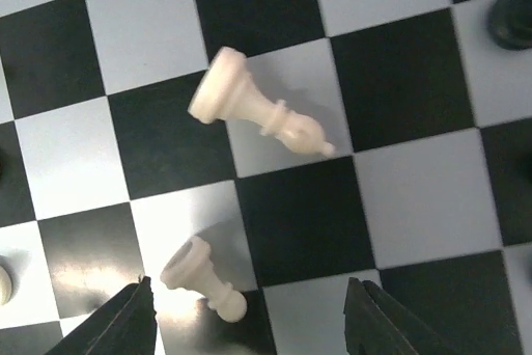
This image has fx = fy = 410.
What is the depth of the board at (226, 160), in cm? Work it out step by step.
True size ≈ 14.9 cm
Edges: (0, 160), (531, 160)
Apparent size = 531 - 0 = 531 px
Distance = focal length * true size / apparent size = 410 * 14.9 / 531 = 11.5 cm
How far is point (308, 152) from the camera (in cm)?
10.5
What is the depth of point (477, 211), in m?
0.103
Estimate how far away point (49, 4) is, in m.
0.119
